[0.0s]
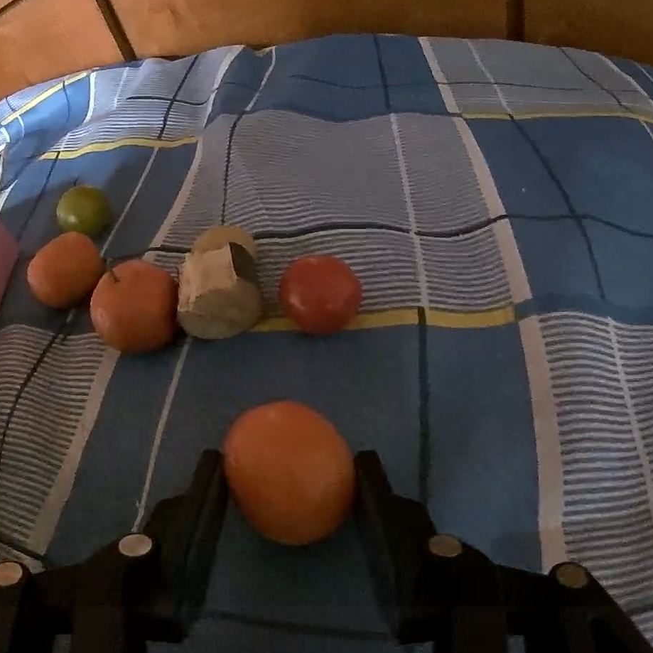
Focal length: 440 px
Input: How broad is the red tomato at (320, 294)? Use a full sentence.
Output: The red tomato at (320, 294) is roughly 31 millimetres across.
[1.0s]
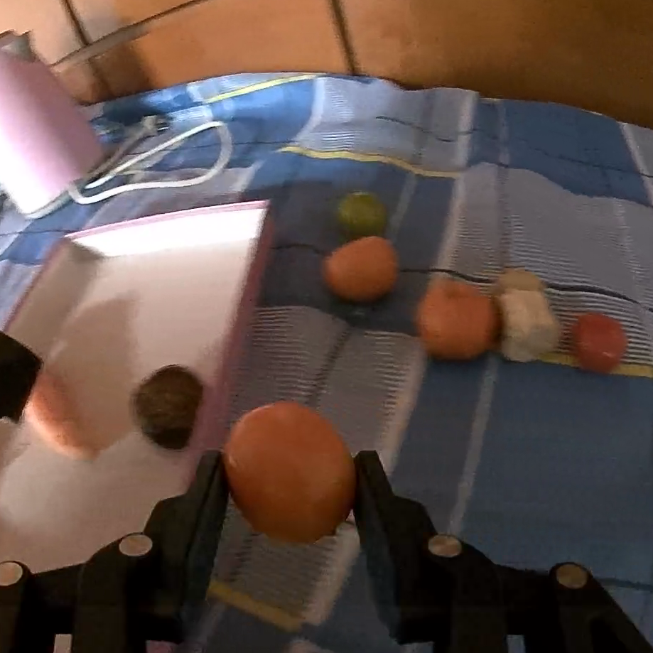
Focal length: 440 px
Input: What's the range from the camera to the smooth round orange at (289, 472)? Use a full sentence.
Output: The smooth round orange at (289, 472) appears at a camera distance of 104 millimetres.
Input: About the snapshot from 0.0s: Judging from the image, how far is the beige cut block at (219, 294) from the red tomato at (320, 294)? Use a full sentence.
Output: Taking depth into account, the beige cut block at (219, 294) and the red tomato at (320, 294) are 36 millimetres apart.
